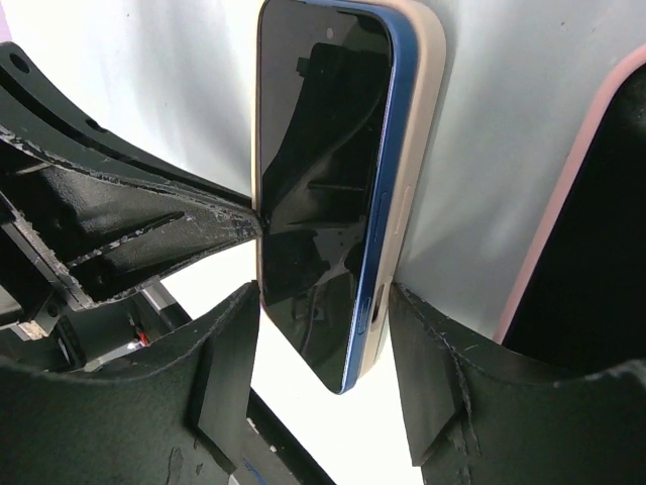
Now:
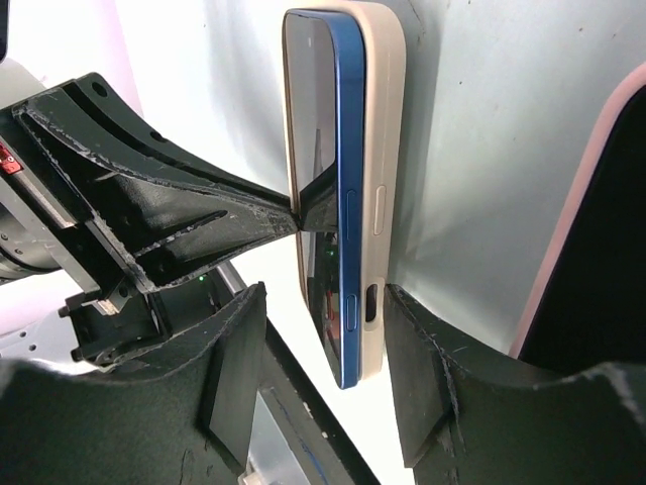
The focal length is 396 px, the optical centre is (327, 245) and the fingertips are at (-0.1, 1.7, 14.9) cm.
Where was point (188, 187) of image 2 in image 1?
[140, 184]
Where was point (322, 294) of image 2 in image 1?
[289, 299]
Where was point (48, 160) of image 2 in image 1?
out of view
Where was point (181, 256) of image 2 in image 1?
[123, 265]
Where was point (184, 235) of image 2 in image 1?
[130, 241]
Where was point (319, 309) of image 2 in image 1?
[286, 315]
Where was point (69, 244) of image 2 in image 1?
out of view
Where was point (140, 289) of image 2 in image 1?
[73, 306]
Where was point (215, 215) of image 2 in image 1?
[169, 217]
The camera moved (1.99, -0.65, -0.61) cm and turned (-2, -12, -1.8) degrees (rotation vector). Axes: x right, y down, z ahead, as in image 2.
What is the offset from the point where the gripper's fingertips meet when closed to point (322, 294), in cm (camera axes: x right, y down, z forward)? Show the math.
Same point in image 1: (289, 299)
Lens distortion: small
With the camera's turn undone = (289, 299) rotated by (2, 12, 1.8) degrees = (371, 285)
Shift in x = 371 - 322 = 49 px
Pixels from centre = 371 - 327 = 44 px
Depth = (focal length × move right - pixels from centre × move ahead) / shift = (396 × 1.99 - 44 × (-0.61)) / 49 = (788.04 - (-26.84)) / 49 = 814.88 / 49 = 16.6 cm
Right of the camera = (x - centre x) × depth / focal length = (322 - 327) × 16.6 / 396 = -0.2 cm
Down from the camera = (y - centre y) × depth / focal length = (294 - 245) × 16.6 / 396 = 2.1 cm
From the fingertips = (right, down, depth) - fingertips = (-0.2, 2.1, 16.6) - (-0.1, 1.7, 14.9) = (-0.1, 0.4, 1.7) cm
Is that point where the fingertips would close? maybe
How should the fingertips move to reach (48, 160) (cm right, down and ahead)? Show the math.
Same point in image 1: out of view, so can't triangulate
Estimated depth ≈ 16.3 cm
Right of the camera = (x - centre x) × depth / focal length = (48 - 327) × 16.3 / 396 = -11.5 cm
Down from the camera = (y - centre y) × depth / focal length = (160 - 245) × 16.3 / 396 = -3.5 cm
From the fingertips = (right, down, depth) - fingertips = (-11.5, -3.5, 16.3) - (-0.1, 1.7, 14.9) = (-11.4, -5.2, 1.4) cm
Is that point where the fingertips would close? no
